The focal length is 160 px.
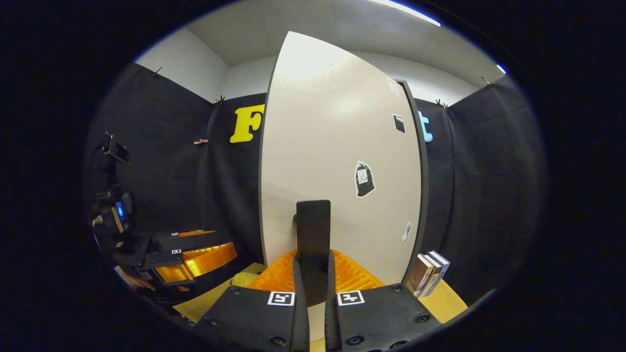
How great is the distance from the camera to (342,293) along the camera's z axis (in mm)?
69

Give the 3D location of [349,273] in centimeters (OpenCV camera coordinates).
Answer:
(2.6, 7.9, 9.6)

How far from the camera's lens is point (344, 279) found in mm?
88

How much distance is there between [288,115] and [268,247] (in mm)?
163

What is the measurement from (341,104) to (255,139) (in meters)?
0.80

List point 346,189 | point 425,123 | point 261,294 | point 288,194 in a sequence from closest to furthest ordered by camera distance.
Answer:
point 261,294 → point 288,194 → point 346,189 → point 425,123

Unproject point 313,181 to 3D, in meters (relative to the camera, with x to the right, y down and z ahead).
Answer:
(0.000, 0.002, 0.172)

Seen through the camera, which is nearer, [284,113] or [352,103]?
[284,113]

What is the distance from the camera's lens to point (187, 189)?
738 millimetres

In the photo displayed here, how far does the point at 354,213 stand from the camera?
195 mm

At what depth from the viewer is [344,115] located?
0.657ft

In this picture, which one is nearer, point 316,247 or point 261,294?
point 261,294

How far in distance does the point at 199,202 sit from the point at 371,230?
1.03 meters

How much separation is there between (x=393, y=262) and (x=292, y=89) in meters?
0.38

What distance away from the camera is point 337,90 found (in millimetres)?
200

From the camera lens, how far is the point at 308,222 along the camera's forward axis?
136 mm

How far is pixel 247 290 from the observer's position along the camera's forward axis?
0.07 meters

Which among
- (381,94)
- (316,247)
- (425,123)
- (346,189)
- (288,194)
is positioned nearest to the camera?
(316,247)

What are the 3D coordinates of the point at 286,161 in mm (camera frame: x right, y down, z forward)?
(-29, -21, 159)

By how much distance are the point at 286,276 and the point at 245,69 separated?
6.331 ft

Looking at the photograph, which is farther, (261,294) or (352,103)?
(352,103)

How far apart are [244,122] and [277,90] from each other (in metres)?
0.89

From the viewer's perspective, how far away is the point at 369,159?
214 millimetres
